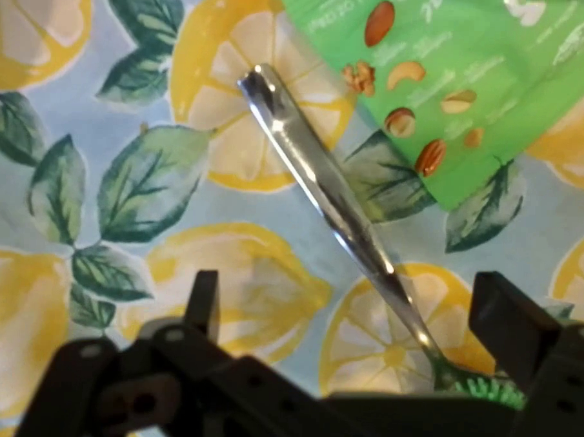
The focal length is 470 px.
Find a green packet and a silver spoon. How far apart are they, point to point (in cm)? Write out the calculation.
Green packet: pixel (468, 71), depth ≈ 16.6 cm
Silver spoon: pixel (301, 150), depth ≈ 18.5 cm
Offset in the image plane ≈ 6.2 cm
Depth offset = 18.5 - 16.6 = 1.9 cm
Total distance = sqrt(offset in the image plane^2 + depth offset^2) = sqrt(6.2^2 + 1.9^2) = 6.5 cm
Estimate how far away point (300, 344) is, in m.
0.199
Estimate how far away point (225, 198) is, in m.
0.190
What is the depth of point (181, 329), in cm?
11.6
